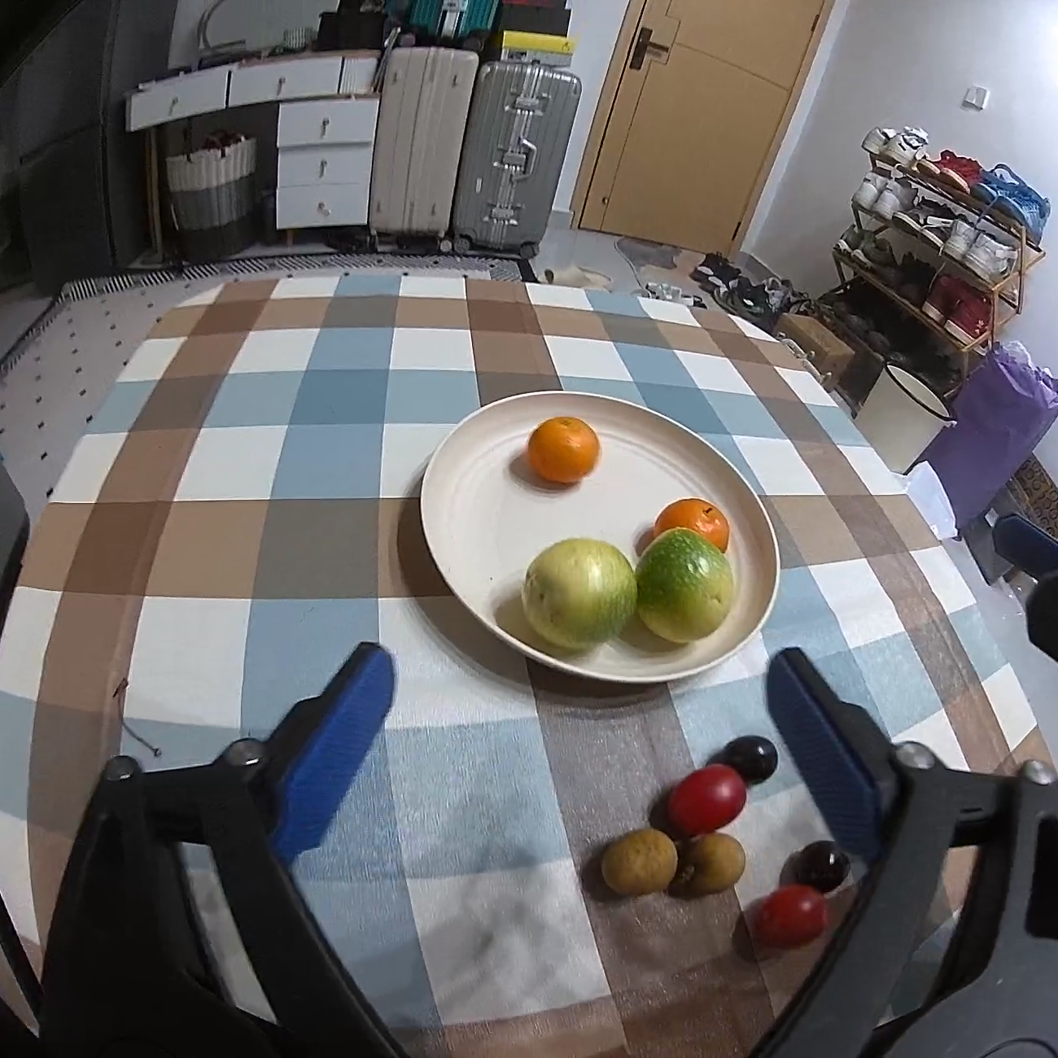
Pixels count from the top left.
For a product photo, which of the large green speckled fruit seen at (685, 578) or the white plate seen at (491, 516) would need the bigger light tent?

the white plate

Is the arm more likely to bump nearby things while moving the large green speckled fruit seen at (685, 578) than while moving the white plate seen at (491, 516)?

no

The red tomato seen at (708, 798) would end up on which side, right or left, if the picture were turned through 360°?

right

